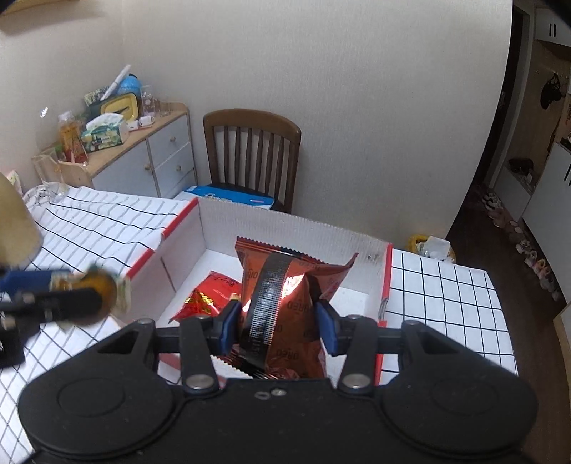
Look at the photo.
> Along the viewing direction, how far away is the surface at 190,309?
12.0 inches from the camera.
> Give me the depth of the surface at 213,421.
Estimated at 1.7 inches.
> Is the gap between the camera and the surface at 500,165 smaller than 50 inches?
no
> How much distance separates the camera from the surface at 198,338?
Depth: 3.0 inches.
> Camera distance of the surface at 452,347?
I'd say 2.6 inches.
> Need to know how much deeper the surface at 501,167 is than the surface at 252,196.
by 33.9 inches
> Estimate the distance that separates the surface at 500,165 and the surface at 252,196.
It comes to 103.0 inches.
